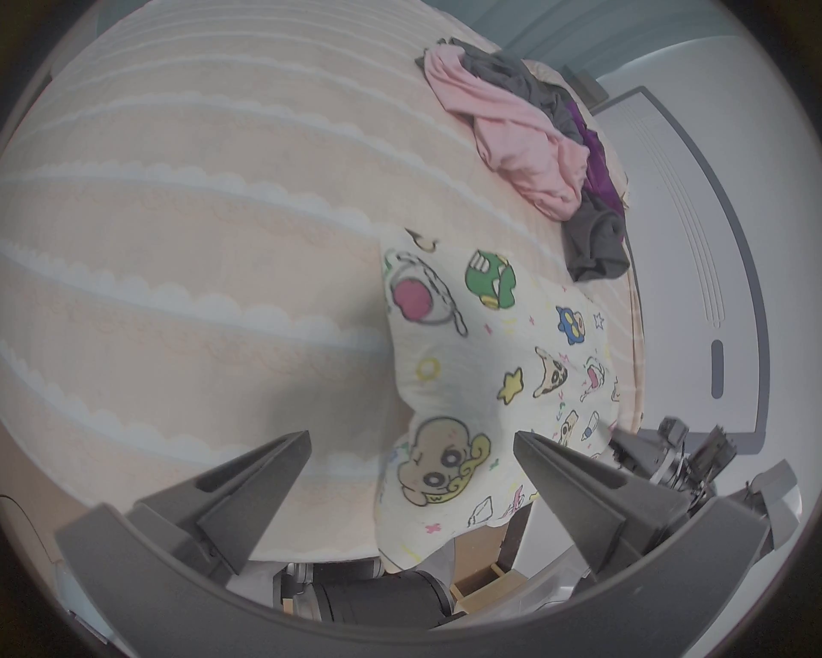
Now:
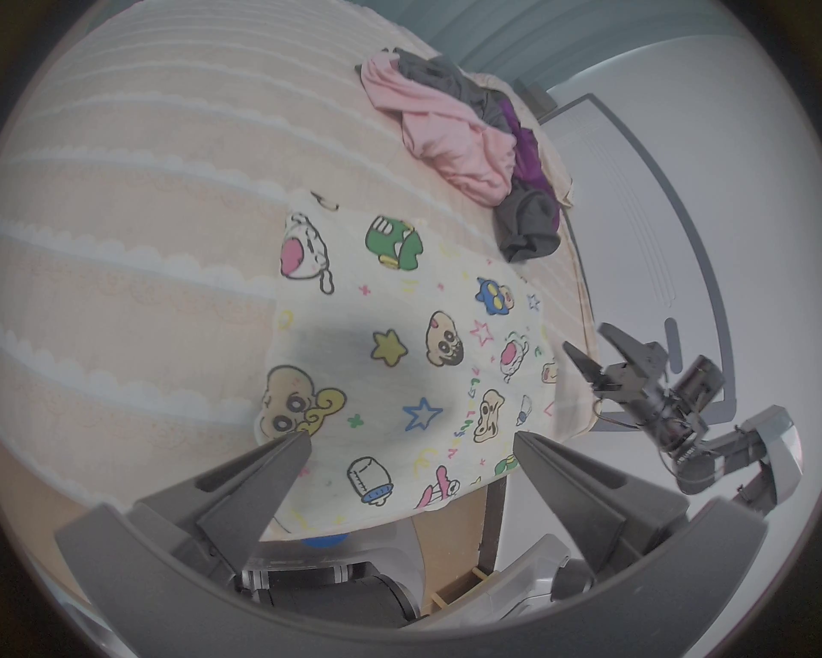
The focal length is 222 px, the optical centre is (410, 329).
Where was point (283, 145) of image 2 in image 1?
[361, 161]
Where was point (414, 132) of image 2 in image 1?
[490, 142]
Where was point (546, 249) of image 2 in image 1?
[615, 272]
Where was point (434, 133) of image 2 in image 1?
[514, 146]
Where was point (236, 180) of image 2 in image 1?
[314, 208]
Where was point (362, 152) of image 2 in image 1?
[443, 168]
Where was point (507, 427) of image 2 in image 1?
hidden
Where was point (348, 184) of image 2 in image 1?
[434, 210]
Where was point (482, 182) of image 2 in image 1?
[556, 198]
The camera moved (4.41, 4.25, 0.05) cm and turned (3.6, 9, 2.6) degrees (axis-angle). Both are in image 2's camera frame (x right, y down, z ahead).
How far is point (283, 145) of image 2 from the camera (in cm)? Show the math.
In image 1: (361, 161)
Lens distortion: too large to triangulate
Depth ≈ 13.8 cm
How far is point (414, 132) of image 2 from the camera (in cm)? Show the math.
In image 1: (490, 142)
Lens distortion: too large to triangulate
Depth ≈ 21.7 cm
